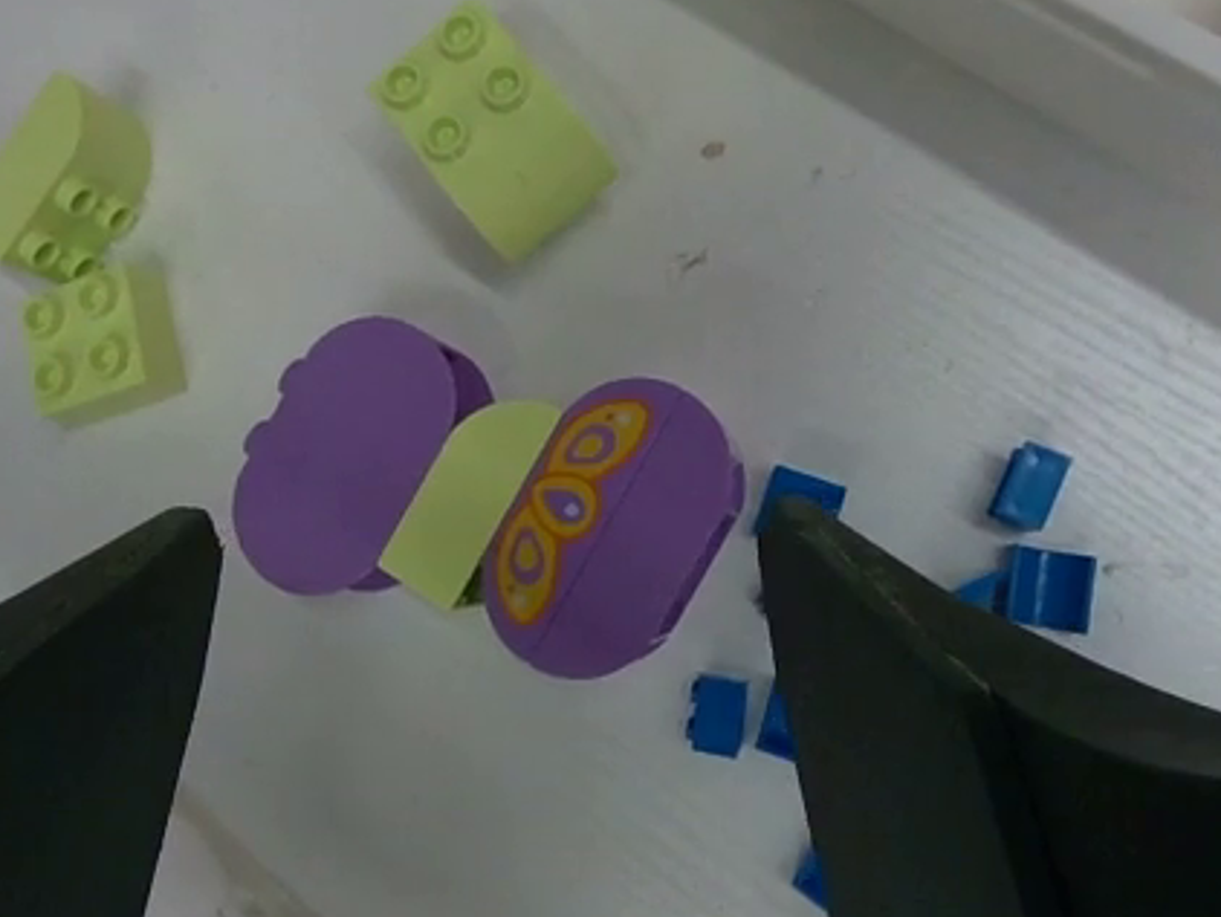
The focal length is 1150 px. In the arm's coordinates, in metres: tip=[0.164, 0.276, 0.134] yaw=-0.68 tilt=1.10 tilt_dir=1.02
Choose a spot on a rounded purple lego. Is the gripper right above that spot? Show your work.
Rounded purple lego: at (626, 507)
Going straight down, the gripper lands at: (608, 558)
Error right in the picture ≈ 0.004 m
Error up in the picture ≈ 0.010 m
Picture right, in the arm's axes = (cos(yaw), sin(yaw)) = (cos(-0.68), sin(-0.68)) = (0.778, -0.629)
Picture up, in the arm's axes = (-sin(yaw), cos(yaw)) = (0.629, 0.778)
Move = error right × picture right + error up × picture up = 0.004 × (0.778, -0.629) + 0.010 × (0.629, 0.778) = (0.009, 0.005) m
New position = tip + move = (0.164, 0.276) + (0.009, 0.005) = (0.173, 0.281) m
Length of the move = √(0.009² + 0.005²) = 0.010 m
Lined up (within 0.02 m)? 0.010 < 0.02, so yes
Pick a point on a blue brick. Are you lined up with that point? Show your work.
Blue brick: at (1025, 498)
Going straight down, the gripper lands at: (608, 558)
Error right in the picture ≈ 0.081 m
Error up in the picture ≈ 0.010 m
Picture right, in the arm's axes = (cos(yaw), sin(yaw)) = (cos(-0.68), sin(-0.68)) = (0.778, -0.629)
Picture up, in the arm's axes = (-sin(yaw), cos(yaw)) = (0.629, 0.778)
Move = error right × picture right + error up × picture up = 0.081 × (0.778, -0.629) + 0.010 × (0.629, 0.778) = (0.069, -0.043) m
New position = tip + move = (0.164, 0.276) + (0.069, -0.043) = (0.233, 0.233) m
Length of the move = √(0.069² + (-0.043)²) = 0.081 m
Lined up (within 0.02 m)? 0.081 ≥ 0.02, so no
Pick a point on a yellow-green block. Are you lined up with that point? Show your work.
Yellow-green block: at (493, 125)
Going straight down, the gripper lands at: (608, 558)
Error right in the picture ≈ -0.020 m
Error up in the picture ≈ 0.088 m
Picture right, in the arm's axes = (cos(yaw), sin(yaw)) = (cos(-0.68), sin(-0.68)) = (0.778, -0.629)
Picture up, in the arm's axes = (-sin(yaw), cos(yaw)) = (0.629, 0.778)
Move = error right × picture right + error up × picture up = -0.020 × (0.778, -0.629) + 0.088 × (0.629, 0.778) = (0.040, 0.081) m
New position = tip + move = (0.164, 0.276) + (0.040, 0.081) = (0.204, 0.357) m
Length of the move = √(0.040² + 0.081²) = 0.090 m
Lined up (within 0.02 m)? 0.090 ≥ 0.02, so no
